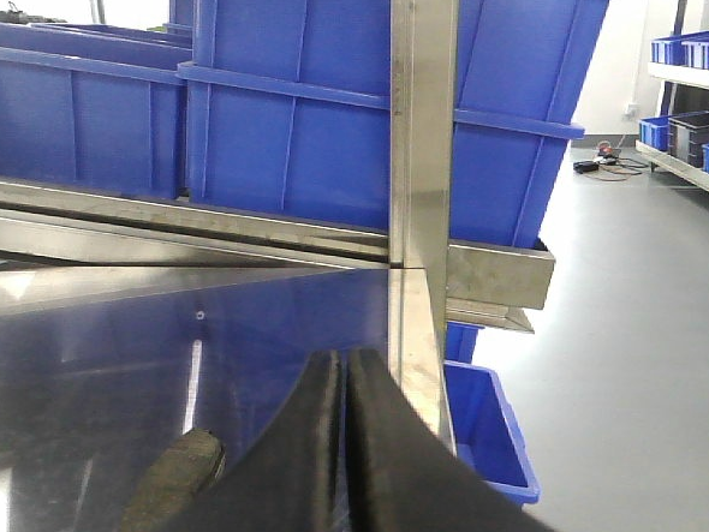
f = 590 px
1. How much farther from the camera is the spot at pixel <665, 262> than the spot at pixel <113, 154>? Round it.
around 1.86 metres
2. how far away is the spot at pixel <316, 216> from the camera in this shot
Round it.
around 0.73 metres
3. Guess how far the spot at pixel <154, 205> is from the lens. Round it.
around 0.68 metres
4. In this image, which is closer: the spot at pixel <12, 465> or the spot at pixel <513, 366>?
the spot at pixel <12, 465>
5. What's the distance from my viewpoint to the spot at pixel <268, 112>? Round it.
around 0.68 metres
